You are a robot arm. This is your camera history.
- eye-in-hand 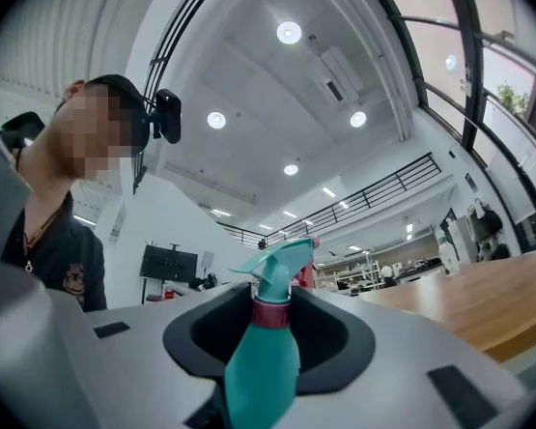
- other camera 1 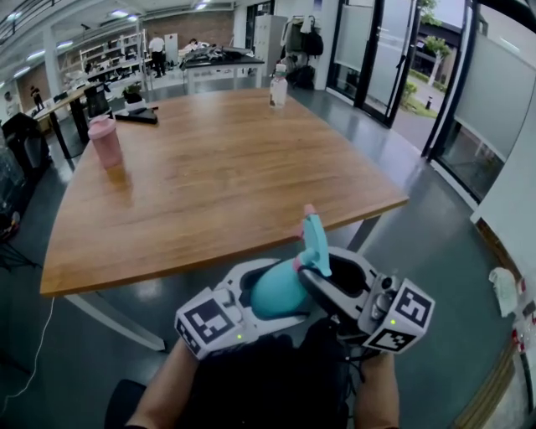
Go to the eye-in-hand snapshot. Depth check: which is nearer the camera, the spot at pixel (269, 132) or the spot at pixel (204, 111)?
spot at pixel (204, 111)
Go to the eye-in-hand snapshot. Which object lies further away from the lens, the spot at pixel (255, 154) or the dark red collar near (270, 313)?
spot at pixel (255, 154)
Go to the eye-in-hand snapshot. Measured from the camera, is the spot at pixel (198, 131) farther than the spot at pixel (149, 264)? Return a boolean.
true
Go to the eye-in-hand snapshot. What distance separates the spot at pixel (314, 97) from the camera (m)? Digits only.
3.26
